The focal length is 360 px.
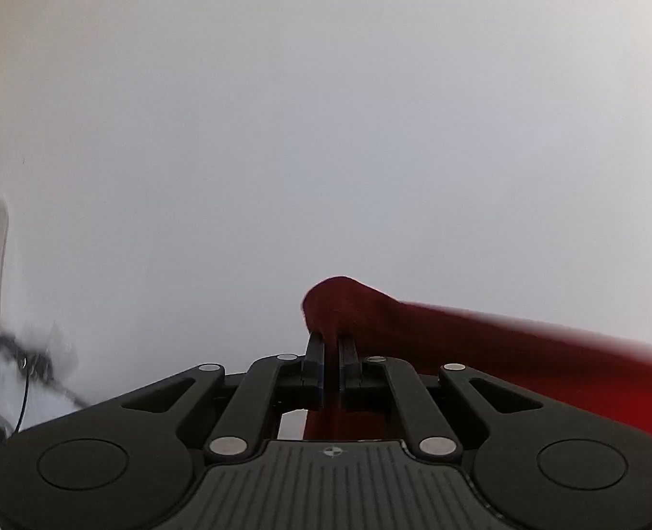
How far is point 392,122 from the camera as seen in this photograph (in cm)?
40.0

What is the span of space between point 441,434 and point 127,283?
17.77 inches

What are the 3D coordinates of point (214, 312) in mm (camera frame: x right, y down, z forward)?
(-133, 57, 421)

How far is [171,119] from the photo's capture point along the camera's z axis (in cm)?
40.5

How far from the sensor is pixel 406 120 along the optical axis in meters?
0.40

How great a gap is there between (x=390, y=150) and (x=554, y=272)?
26.3 cm

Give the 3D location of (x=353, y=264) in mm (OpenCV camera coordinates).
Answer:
(31, -1, 413)

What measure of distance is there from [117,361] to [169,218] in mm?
211

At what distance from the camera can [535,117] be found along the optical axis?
0.39 meters

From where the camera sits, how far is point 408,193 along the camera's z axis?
406 millimetres

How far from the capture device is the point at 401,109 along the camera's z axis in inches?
15.68

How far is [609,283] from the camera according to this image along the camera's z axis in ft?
1.32

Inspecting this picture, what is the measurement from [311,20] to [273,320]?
1.259 ft

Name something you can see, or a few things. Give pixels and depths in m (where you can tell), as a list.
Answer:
- dark red garment (522,362)
- plain white wall (330,107): 0.401 m

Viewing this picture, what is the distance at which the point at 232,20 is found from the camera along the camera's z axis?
0.40 meters
